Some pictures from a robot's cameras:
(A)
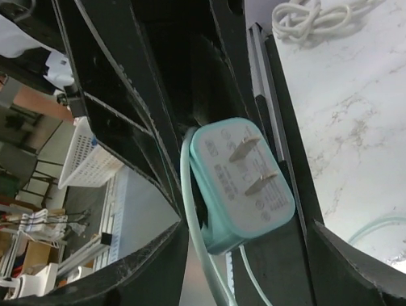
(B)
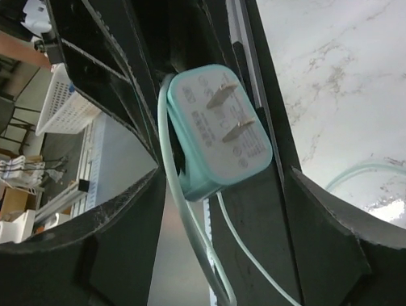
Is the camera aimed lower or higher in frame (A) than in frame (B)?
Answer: higher
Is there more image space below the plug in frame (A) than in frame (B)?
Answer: no
